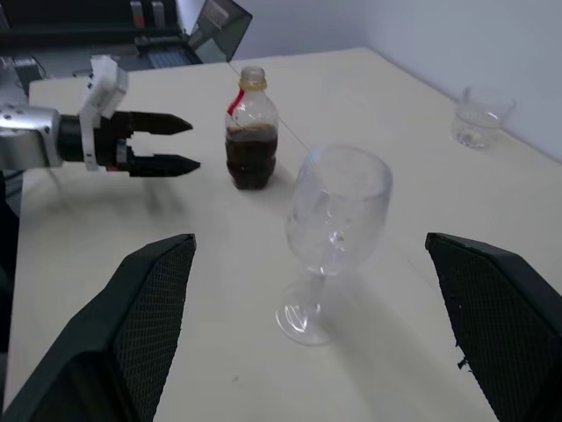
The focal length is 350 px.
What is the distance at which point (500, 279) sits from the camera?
71mm

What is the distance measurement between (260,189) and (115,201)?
0.182 m

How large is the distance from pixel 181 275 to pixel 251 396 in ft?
0.773

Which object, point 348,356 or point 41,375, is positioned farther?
point 348,356

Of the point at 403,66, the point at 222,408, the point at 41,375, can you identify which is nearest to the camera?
the point at 41,375

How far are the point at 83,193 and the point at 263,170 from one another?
0.228 m

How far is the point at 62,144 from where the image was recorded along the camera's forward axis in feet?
1.187

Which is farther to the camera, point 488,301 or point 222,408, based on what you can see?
point 222,408

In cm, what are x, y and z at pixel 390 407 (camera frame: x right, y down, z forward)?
(9.6, 16.4, 28.2)

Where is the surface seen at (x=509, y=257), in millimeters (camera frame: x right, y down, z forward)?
(51, 11, 74)

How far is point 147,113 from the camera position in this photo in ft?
1.313

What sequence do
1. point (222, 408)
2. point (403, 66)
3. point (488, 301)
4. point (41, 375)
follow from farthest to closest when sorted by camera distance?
point (403, 66) > point (222, 408) > point (488, 301) > point (41, 375)

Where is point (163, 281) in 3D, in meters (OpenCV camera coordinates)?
(-0.025, 0.016, 0.078)

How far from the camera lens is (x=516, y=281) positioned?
6.8 centimetres

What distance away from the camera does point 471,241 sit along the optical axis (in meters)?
0.086

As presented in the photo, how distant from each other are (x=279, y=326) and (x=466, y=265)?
0.268m

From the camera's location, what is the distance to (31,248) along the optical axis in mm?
376

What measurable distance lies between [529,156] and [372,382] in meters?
0.509

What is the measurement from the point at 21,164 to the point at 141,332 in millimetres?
377

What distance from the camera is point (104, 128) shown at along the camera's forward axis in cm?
35.9

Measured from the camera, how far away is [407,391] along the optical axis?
0.292 m

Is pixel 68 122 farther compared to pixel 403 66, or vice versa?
pixel 403 66

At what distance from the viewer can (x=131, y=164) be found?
382 mm
